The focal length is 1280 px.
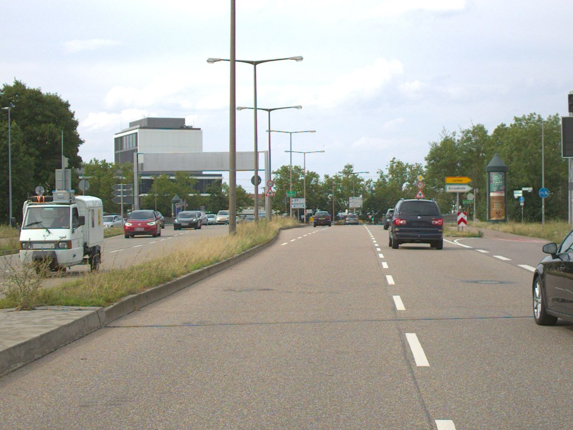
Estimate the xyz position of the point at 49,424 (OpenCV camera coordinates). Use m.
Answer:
(-1.59, 1.40, 8.69)

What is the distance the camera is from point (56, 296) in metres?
15.3

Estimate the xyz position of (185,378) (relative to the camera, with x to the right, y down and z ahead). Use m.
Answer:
(-0.88, 1.40, 11.14)

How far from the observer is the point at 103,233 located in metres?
29.1

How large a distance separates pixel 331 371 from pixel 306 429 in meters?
2.87

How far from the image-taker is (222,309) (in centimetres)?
1790

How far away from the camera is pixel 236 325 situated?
15621 mm

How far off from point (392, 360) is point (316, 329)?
2.91 meters

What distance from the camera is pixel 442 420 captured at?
899 cm

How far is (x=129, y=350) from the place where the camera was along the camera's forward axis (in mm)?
12951

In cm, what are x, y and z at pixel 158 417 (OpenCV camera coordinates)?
(-90, 141, 903)

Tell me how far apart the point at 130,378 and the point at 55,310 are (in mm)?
4111

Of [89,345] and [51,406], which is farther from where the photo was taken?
[89,345]

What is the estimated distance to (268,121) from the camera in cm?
7543

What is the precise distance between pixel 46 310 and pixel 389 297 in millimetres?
7504

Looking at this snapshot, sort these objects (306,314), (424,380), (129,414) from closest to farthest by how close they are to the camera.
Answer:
(129,414) < (424,380) < (306,314)

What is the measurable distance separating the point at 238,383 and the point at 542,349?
4.20 meters

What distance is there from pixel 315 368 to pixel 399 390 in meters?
1.45

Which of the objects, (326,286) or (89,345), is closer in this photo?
(89,345)

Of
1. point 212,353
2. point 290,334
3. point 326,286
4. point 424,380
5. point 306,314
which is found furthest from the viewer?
point 326,286

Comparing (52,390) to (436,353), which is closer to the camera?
(52,390)

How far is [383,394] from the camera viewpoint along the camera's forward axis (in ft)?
33.7

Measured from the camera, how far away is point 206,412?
927 centimetres
